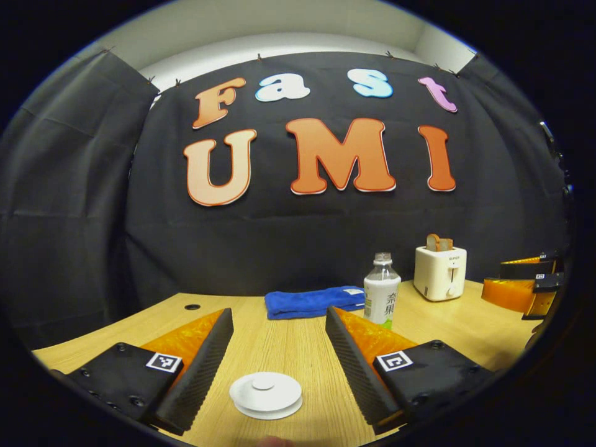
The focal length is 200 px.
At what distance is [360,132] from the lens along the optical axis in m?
0.646

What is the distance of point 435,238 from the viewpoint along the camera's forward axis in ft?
1.690

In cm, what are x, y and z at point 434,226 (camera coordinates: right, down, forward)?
(49.0, 0.9, 58.6)

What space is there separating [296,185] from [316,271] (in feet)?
1.145

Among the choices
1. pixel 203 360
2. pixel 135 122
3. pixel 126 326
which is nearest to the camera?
pixel 203 360

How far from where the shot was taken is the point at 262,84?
729 mm

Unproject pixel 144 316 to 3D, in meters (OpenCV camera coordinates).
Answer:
(-0.464, 0.331, 0.409)

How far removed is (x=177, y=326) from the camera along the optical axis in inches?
15.98

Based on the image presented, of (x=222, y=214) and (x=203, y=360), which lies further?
(x=222, y=214)

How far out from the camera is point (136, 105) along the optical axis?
2.072 feet

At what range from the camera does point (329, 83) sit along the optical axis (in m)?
0.694

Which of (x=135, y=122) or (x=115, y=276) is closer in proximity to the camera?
(x=115, y=276)

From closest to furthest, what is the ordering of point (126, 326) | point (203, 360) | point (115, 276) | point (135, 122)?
point (203, 360) → point (126, 326) → point (115, 276) → point (135, 122)

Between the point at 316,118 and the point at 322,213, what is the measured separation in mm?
437

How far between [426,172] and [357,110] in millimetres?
382

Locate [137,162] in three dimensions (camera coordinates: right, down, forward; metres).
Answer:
(-0.781, -0.355, 0.700)

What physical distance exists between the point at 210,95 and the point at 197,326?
43.14 inches

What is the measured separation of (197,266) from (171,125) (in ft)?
2.616

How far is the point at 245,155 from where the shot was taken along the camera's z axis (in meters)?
0.708

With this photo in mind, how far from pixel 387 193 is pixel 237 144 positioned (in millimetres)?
604

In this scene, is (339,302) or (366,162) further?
(366,162)

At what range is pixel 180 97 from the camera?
29.25 inches

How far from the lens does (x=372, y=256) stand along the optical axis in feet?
2.140
